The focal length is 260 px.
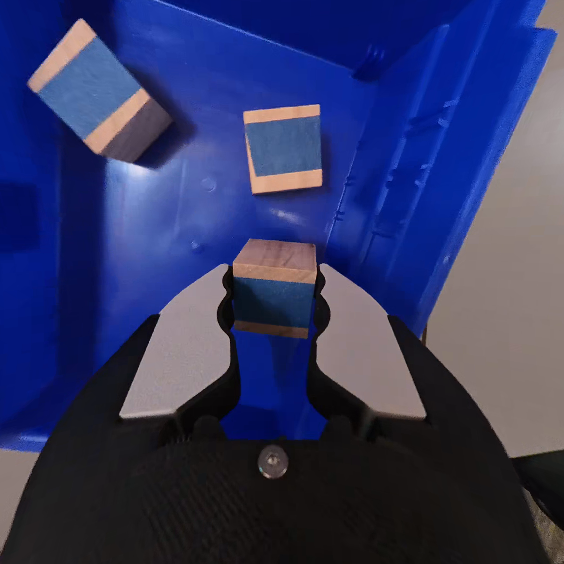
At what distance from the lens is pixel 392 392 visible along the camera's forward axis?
2.66 inches

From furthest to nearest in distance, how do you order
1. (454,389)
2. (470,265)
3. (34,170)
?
(470,265), (34,170), (454,389)

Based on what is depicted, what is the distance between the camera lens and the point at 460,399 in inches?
2.63

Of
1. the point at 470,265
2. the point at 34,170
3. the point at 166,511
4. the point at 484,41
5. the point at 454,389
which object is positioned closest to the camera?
the point at 166,511

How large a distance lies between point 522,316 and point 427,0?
0.272m

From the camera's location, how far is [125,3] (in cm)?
13.7

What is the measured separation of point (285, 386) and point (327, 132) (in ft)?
0.659

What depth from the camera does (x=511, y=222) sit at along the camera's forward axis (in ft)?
0.739

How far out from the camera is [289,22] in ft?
0.442

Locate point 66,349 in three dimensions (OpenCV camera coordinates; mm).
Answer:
(-169, 53, 194)

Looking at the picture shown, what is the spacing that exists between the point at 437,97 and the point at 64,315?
0.263 m

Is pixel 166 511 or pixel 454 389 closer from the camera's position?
pixel 166 511

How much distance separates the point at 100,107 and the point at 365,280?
0.156 m

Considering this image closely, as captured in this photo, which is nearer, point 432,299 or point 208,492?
point 208,492

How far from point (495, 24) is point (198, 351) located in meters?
0.150

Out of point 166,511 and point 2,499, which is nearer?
point 166,511

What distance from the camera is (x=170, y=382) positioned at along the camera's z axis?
2.67 inches

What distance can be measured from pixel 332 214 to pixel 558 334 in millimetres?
275

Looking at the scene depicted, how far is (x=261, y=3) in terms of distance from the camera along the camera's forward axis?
0.416 ft

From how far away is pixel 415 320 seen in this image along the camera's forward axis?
105mm

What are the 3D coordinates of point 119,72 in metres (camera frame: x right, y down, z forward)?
(-0.075, -0.096, 0.116)

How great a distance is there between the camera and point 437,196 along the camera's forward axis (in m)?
0.103

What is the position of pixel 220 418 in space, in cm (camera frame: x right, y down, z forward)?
(-1.8, 4.0, 7.5)
